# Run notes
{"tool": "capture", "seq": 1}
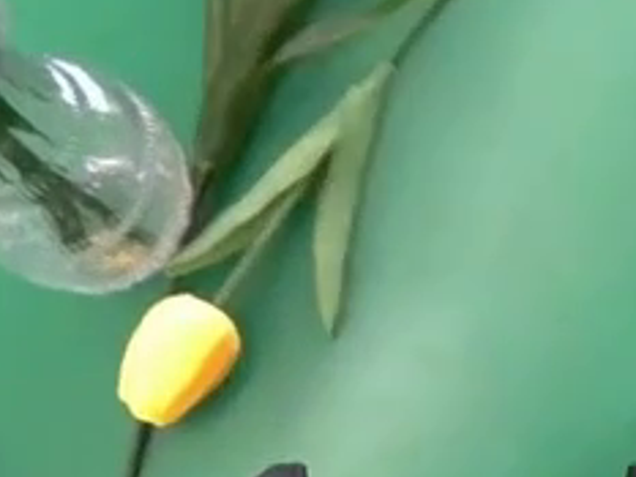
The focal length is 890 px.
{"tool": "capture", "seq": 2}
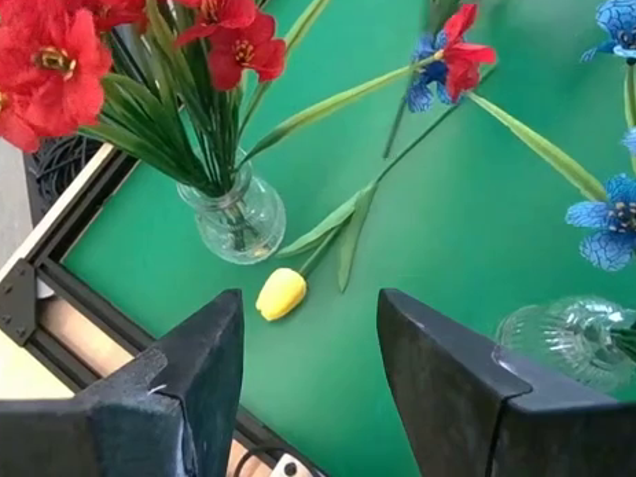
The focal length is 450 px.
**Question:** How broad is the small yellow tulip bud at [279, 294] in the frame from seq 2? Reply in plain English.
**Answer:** For the small yellow tulip bud at [279, 294] in the frame from seq 2, the width is 5 cm.

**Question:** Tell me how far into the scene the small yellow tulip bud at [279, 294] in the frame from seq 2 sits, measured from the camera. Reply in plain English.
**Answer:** The z-distance from the camera to the small yellow tulip bud at [279, 294] in the frame from seq 2 is 36 cm.

